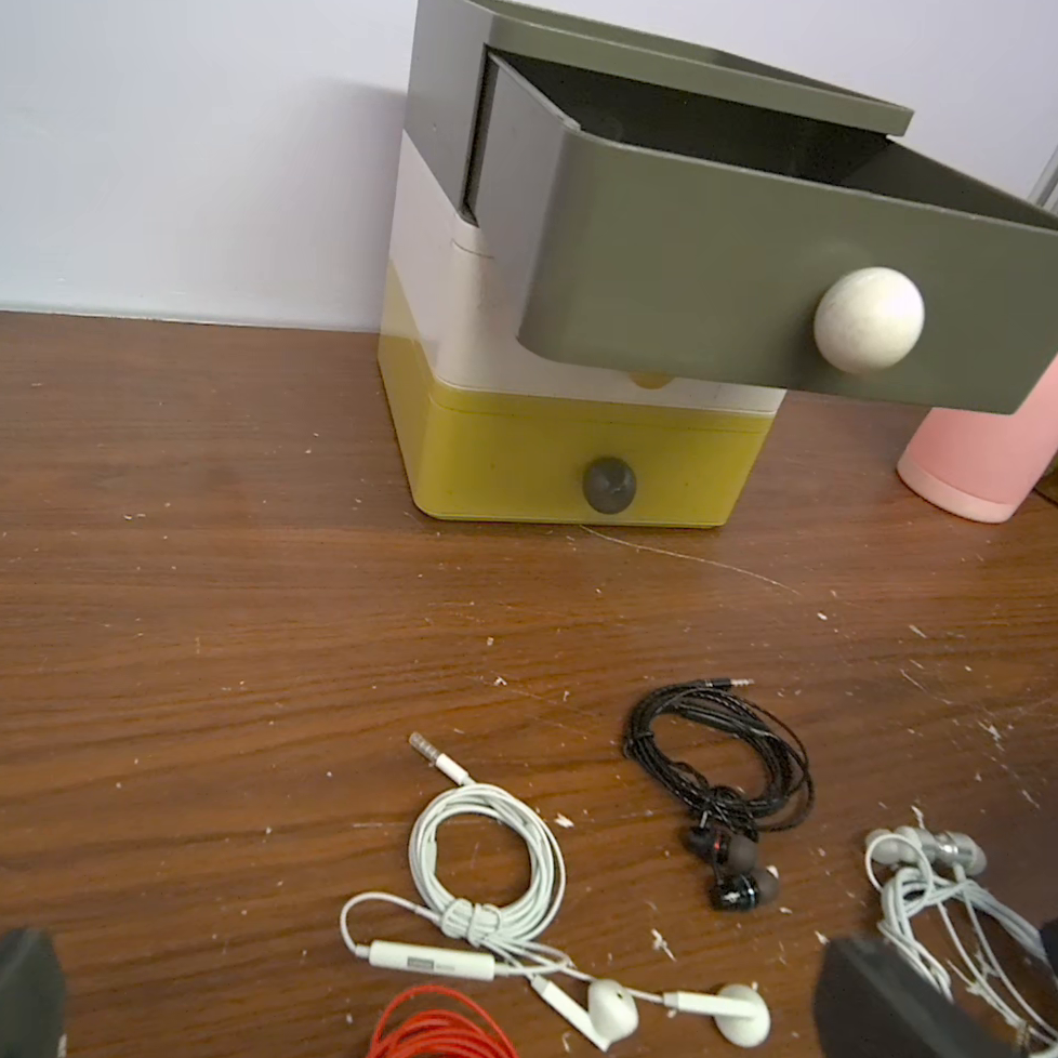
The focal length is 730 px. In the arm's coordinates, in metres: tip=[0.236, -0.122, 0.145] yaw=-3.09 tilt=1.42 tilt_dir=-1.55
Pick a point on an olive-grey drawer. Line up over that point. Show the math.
Olive-grey drawer: at (684, 282)
Going straight down, the gripper lands: below the image
Error right in the image: about 0.062 m
Error up in the image: about 0.171 m
Image right, in the arm's axes = (cos(yaw), sin(yaw)) = (cos(-3.09), sin(-3.09)) = (-0.999, -0.052)
Image up, in the arm's axes = (-sin(yaw), cos(yaw)) = (0.052, -0.999)
Move = error right * image right + error up * image up = 0.062 * (-0.999, -0.052) + 0.171 * (0.052, -0.999) = (-0.053, -0.174) m
Target = tip + move = (0.236, -0.122) + (-0.053, -0.174) = (0.183, -0.296) m
Distance to move = sqrt((-0.053)^2 + (-0.174)^2) = 0.182 m
Lined up already (within 0.02 m)? 0.182 >= 0.02, so no
